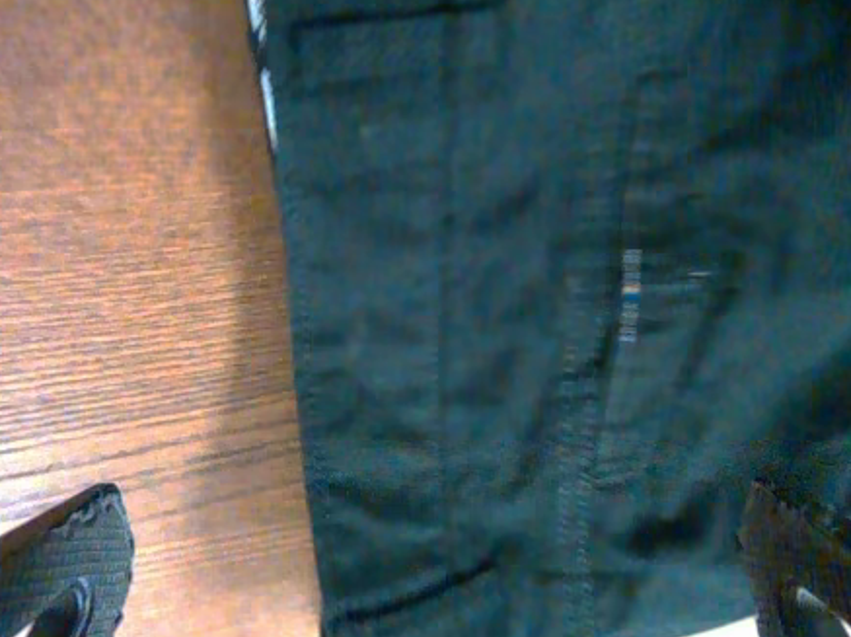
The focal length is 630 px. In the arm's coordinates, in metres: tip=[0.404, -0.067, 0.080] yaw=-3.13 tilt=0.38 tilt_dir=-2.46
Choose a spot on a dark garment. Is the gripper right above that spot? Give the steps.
Dark garment: pixel (665, 164)
Where the gripper would land: (338, 339)
Gap right in the picture ≈ 0.105 m
Gap up in the picture ≈ 0.050 m
Picture right, in the arm's axes = (cos(yaw), sin(yaw)) = (cos(-3.13), sin(-3.13)) = (-1.000, -0.012)
Picture up, in the arm's axes = (-sin(yaw), cos(yaw)) = (0.012, -1.000)
Move = gap right × picture right + gap up × picture up = 0.105 × (-1.000, -0.012) + 0.050 × (0.012, -1.000) = (-0.104, -0.051) m
New position = tip + move = (0.404, -0.067) + (-0.104, -0.051) = (0.300, -0.118) m
Length of the move = √((-0.104)² + (-0.051)²) = 0.116 m
Lined up (within 0.02 m)? 0.116 ≥ 0.02, so no
